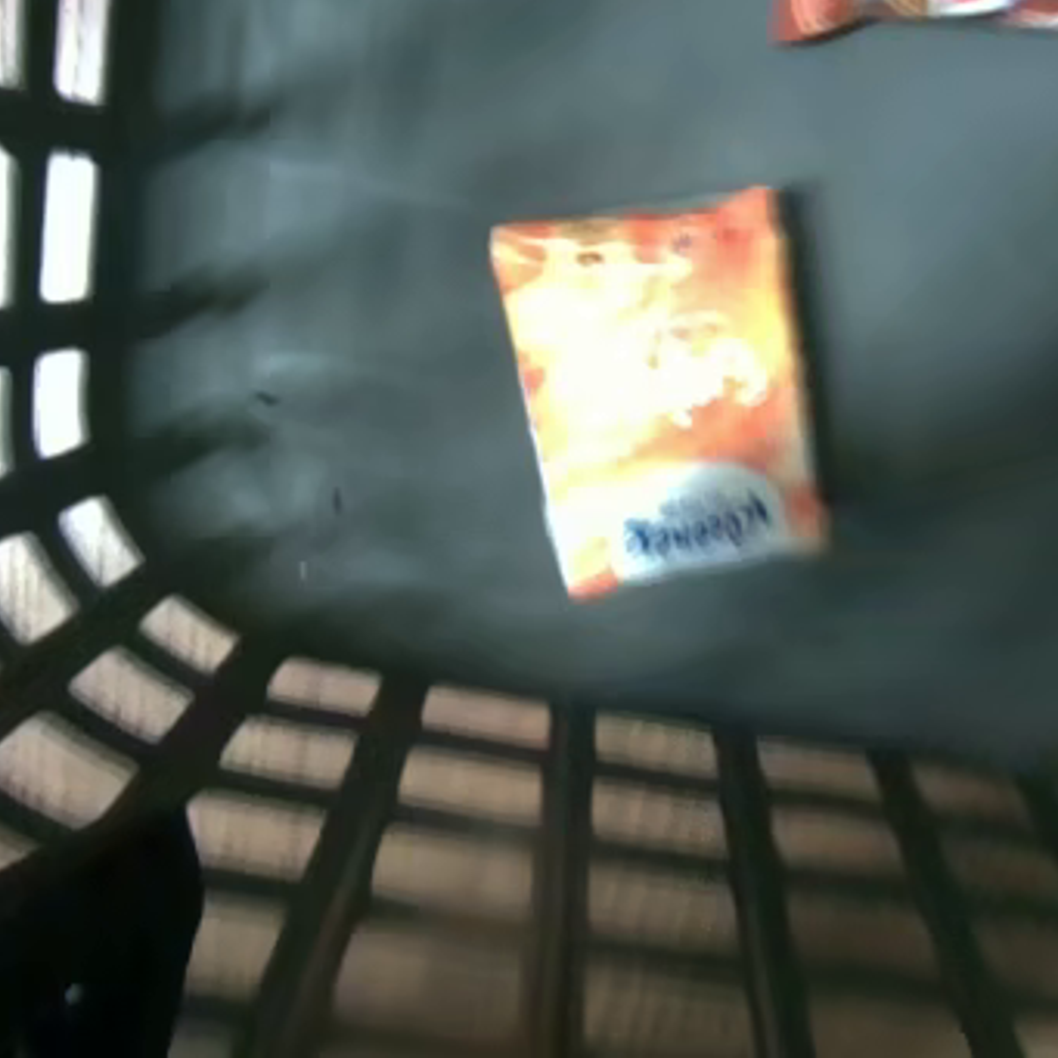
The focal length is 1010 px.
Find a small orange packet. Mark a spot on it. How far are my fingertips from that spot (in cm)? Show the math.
Where the fingertips would meet: pixel (666, 857), depth ~ 9.5 cm
Small orange packet: pixel (643, 293), depth ~ 19.4 cm
Ahead = object depth - fingertip depth = 19.4 - 9.5 = 9.9 cm
Right of the fingertips ~ -0.5 cm
Down from the fingertips ~ -7.4 cm
Straight-line distance = sqrt(ahead**2 + right**2 + down**2) = sqrt(9.9**2 + (-0.5)**2 + (-7.4)**2) = 12.4 cm
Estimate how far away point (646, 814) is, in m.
0.200
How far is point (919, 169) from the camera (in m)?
0.213
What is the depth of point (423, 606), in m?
0.230
